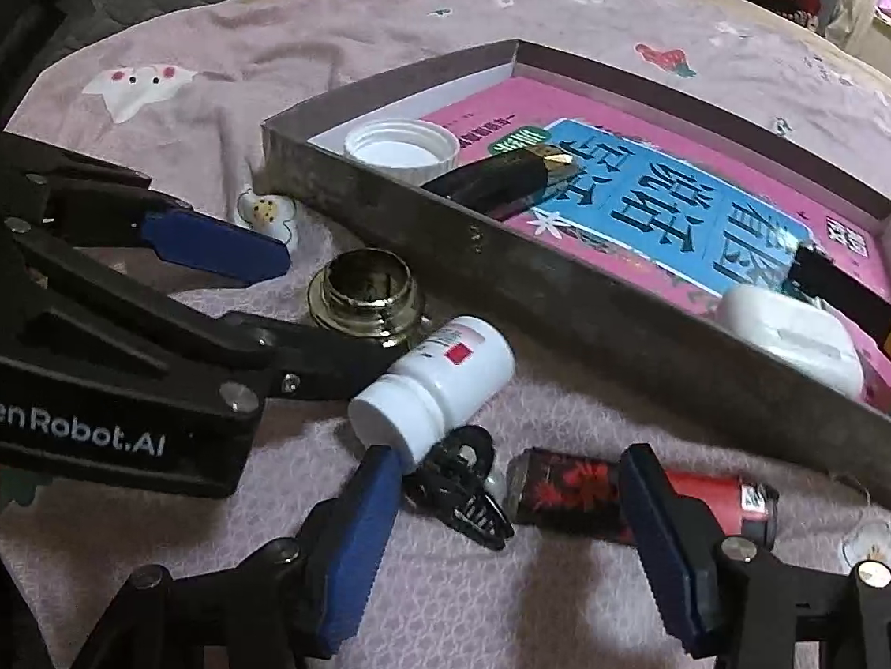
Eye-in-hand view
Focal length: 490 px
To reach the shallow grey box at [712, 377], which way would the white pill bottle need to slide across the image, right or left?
Right
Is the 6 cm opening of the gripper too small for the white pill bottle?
No
